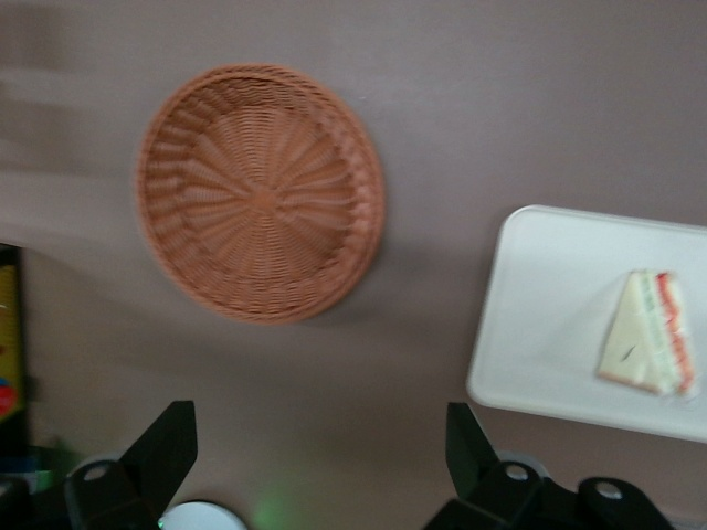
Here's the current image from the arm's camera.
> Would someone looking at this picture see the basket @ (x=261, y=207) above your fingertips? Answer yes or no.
yes
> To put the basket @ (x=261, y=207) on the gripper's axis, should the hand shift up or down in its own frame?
up
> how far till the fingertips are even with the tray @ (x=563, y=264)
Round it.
approx. 14 inches
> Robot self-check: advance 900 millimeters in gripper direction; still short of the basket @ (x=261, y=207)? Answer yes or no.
no
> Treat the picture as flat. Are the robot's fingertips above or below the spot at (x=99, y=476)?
above
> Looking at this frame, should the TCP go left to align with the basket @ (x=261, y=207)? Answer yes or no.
yes
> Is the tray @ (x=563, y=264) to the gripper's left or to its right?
right
